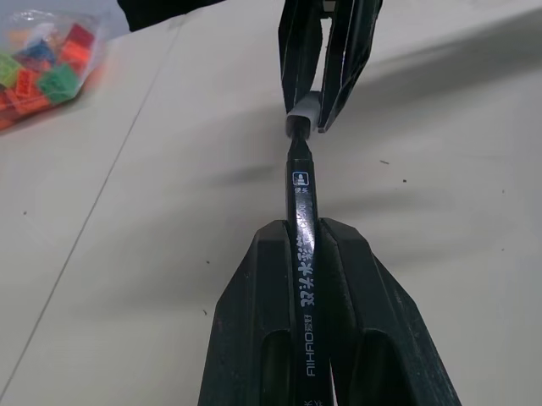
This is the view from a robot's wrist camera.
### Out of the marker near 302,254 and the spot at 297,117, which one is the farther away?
spot at 297,117

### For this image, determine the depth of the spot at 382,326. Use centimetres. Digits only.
5.9

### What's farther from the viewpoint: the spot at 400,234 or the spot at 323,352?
spot at 400,234

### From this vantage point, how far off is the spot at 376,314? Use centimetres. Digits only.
6.1

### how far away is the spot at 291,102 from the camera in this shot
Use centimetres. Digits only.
13.3

